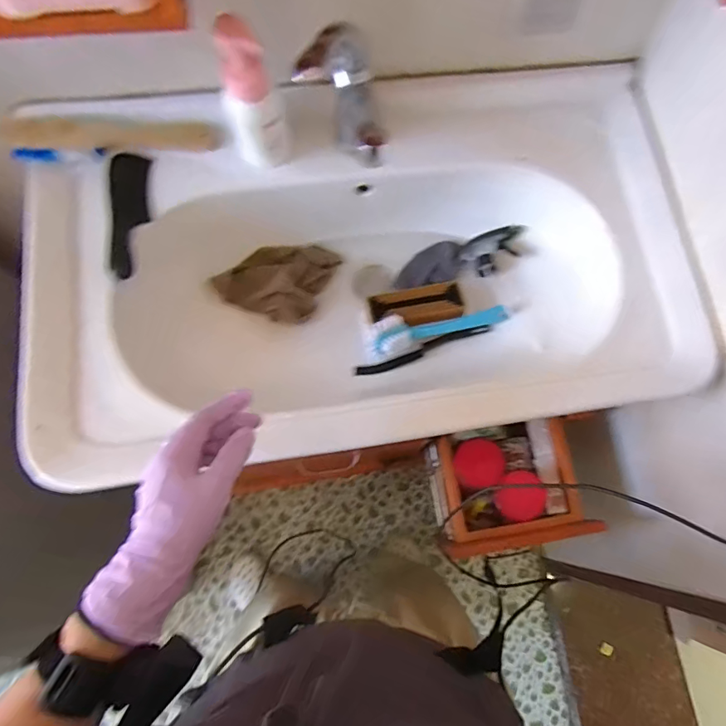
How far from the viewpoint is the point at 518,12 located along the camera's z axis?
602 mm

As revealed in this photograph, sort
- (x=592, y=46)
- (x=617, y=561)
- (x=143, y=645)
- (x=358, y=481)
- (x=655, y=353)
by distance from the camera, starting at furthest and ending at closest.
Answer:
1. (x=358, y=481)
2. (x=617, y=561)
3. (x=592, y=46)
4. (x=655, y=353)
5. (x=143, y=645)

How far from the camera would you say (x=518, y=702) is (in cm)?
113.0

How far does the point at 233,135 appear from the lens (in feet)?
2.11

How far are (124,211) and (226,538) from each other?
0.97 m

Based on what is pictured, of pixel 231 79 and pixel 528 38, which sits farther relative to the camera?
pixel 528 38

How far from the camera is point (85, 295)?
60.9cm

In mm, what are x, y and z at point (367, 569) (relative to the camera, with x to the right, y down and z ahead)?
(20, 593, 1280)

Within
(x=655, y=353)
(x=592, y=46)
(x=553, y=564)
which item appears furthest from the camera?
(x=553, y=564)

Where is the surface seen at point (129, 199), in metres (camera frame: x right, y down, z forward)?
(-0.285, -0.200, 0.643)

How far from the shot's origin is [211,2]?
50.5cm

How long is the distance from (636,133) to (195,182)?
59.8 cm

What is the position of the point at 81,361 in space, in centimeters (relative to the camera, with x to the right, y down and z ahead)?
(-31.9, 0.2, 58.2)

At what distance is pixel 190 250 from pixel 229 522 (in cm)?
92.2

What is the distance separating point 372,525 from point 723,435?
0.97 m

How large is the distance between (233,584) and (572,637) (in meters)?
0.94

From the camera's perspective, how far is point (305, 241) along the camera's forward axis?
0.72 metres

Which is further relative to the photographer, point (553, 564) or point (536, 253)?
point (553, 564)

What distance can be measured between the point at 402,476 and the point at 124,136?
1.01 m

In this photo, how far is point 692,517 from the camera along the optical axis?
60.1cm

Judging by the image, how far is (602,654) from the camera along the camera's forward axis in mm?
1129

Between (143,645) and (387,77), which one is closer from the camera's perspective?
(143,645)

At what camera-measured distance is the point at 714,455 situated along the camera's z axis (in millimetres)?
564
